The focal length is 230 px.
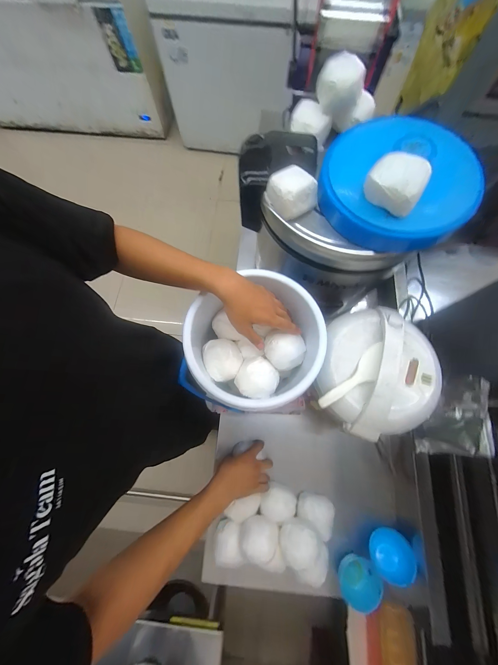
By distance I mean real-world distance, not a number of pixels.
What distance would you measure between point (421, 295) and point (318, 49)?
2.163 ft

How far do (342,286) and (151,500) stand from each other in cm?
144.9

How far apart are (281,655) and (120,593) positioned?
1500 mm

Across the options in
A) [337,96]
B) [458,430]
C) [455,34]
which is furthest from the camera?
[455,34]

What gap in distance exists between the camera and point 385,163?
32.9cm

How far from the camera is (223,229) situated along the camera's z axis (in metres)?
2.241

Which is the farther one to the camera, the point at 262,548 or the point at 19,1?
the point at 19,1

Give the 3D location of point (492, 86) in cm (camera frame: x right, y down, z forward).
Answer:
(53.5, -53.8, 50.3)

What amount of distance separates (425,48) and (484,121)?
0.298 m

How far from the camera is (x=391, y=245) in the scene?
383mm

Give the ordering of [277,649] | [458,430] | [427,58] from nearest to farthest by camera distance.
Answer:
[458,430], [427,58], [277,649]

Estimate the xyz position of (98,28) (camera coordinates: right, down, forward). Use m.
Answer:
(-0.984, -1.988, 1.502)

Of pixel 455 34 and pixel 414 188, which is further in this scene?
pixel 455 34

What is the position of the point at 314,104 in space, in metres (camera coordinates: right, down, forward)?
(0.121, -0.422, 0.426)

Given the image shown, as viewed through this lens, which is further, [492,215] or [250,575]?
[492,215]

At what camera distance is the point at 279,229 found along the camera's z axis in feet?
1.458

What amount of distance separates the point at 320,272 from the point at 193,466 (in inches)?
53.82

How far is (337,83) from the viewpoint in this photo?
14.96 inches

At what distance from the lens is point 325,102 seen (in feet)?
1.334

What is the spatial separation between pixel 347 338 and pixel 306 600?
1.722 metres

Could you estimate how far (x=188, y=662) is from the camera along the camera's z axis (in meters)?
0.593

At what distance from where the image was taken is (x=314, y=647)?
1120mm

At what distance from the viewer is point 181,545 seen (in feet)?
1.199
